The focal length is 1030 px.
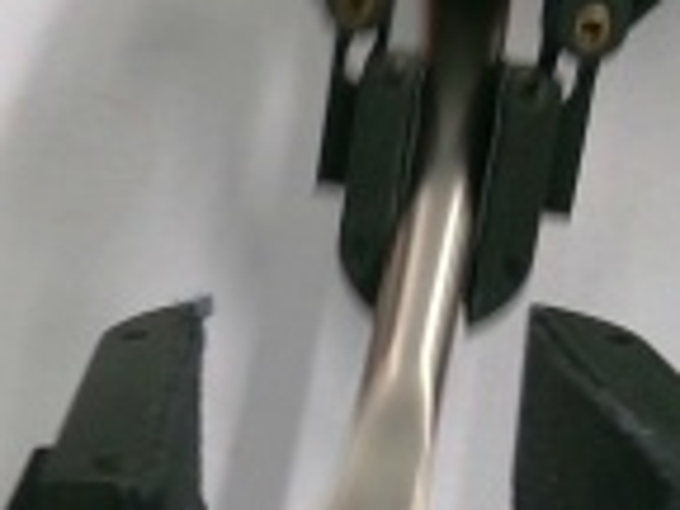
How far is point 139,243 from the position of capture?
21.9 cm

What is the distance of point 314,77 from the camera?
25.4cm

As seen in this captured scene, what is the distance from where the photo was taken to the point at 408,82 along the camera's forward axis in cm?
14.9

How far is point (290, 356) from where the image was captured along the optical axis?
205mm

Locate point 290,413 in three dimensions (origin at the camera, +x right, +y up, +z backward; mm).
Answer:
(-10, -31, -198)

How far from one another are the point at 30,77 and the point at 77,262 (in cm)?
5.7

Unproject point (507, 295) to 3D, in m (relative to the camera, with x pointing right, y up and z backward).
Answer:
(0.025, -0.006, -0.156)

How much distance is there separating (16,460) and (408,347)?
0.088 m

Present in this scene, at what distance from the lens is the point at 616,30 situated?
150 mm

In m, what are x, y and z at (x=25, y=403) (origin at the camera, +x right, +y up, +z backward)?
(-0.061, -0.029, -0.193)

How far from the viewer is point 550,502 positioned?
0.300 ft

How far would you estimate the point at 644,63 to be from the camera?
0.268 m

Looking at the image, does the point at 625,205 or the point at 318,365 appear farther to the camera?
the point at 625,205

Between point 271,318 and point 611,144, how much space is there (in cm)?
9.6

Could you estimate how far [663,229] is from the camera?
0.236m

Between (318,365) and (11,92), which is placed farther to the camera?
(11,92)

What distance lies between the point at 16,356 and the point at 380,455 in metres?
0.100

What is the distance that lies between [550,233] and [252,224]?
0.066 metres

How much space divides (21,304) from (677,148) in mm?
156

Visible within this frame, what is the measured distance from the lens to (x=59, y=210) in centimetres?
22.2
